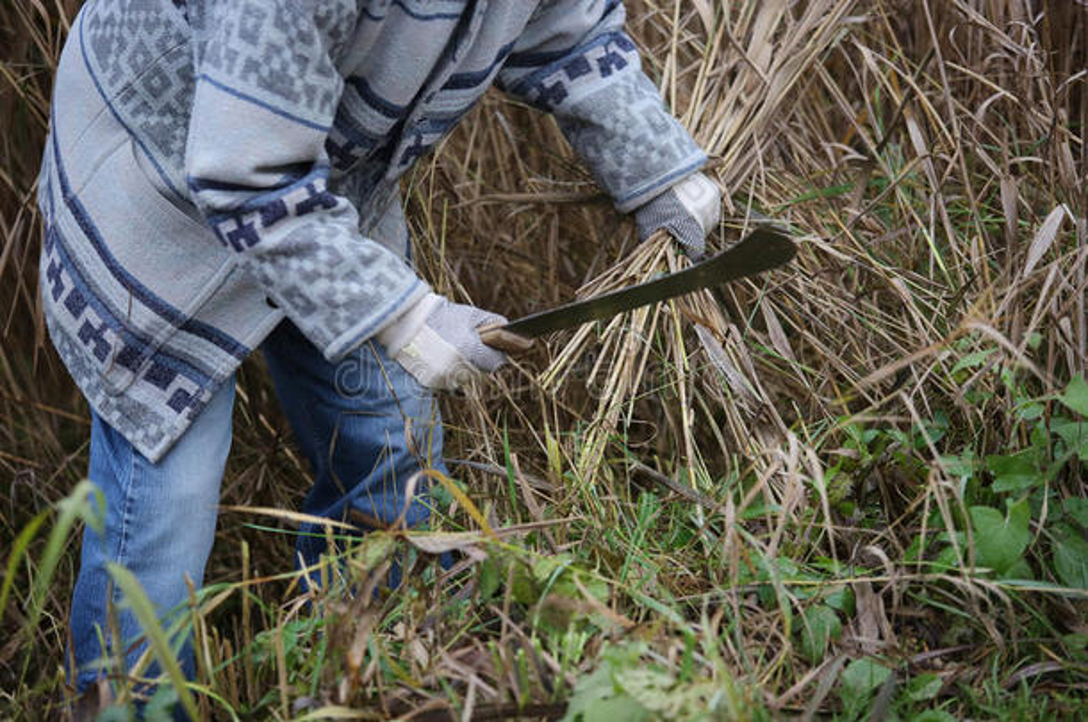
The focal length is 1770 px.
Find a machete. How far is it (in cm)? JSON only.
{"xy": [650, 291], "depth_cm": 255.8}
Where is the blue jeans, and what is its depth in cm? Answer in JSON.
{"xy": [189, 482], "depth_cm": 272.1}
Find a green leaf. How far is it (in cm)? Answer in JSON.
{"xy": [1001, 535], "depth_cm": 243.7}
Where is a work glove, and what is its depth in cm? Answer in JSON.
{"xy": [441, 343], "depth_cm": 254.6}
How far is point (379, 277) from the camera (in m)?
2.509
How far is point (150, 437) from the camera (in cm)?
267.7
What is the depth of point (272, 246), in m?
2.458
